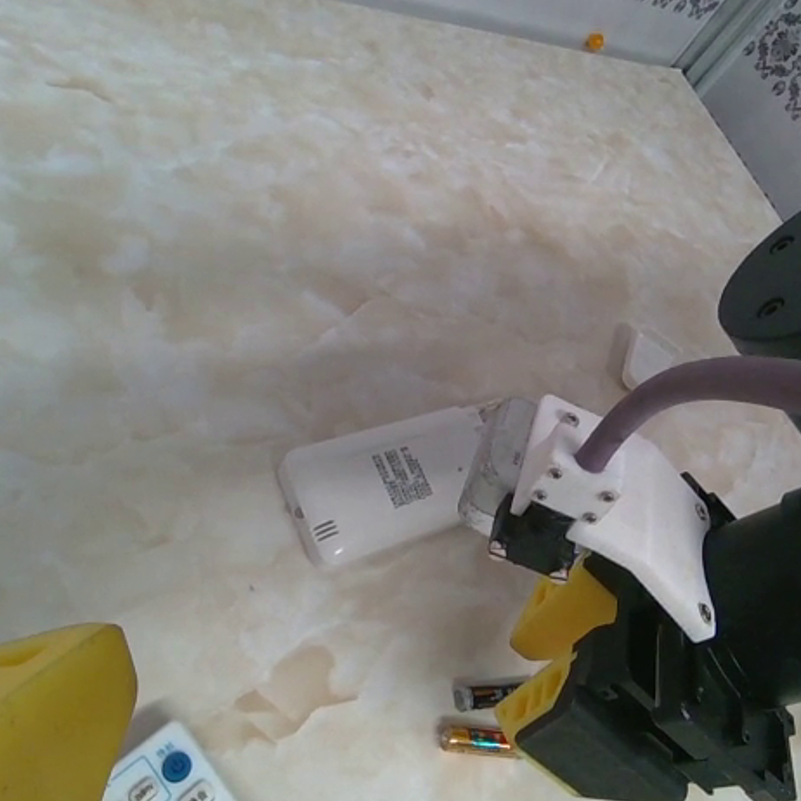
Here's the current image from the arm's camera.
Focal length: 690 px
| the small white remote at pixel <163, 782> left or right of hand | left |
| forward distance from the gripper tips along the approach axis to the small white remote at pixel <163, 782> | 6.8 centimeters |
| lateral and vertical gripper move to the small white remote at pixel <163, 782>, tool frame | 9.6 centimeters left, then 12.3 centimeters down |
